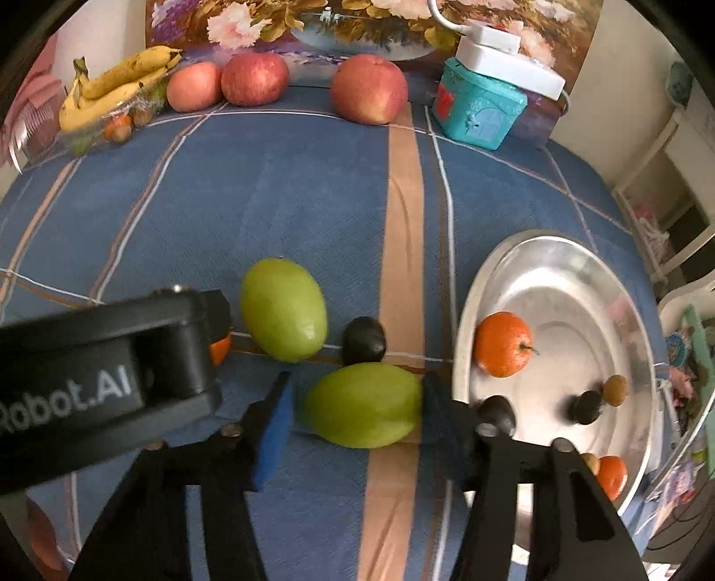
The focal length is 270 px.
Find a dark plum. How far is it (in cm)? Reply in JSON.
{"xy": [364, 340], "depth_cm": 12.6}
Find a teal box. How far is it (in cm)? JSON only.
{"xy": [478, 107], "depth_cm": 19.8}
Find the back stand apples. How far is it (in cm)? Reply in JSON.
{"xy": [370, 90], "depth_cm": 18.7}
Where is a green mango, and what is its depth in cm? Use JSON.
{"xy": [362, 404], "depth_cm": 10.2}
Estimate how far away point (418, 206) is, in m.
0.180
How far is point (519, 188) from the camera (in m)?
0.221
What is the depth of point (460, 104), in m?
0.204
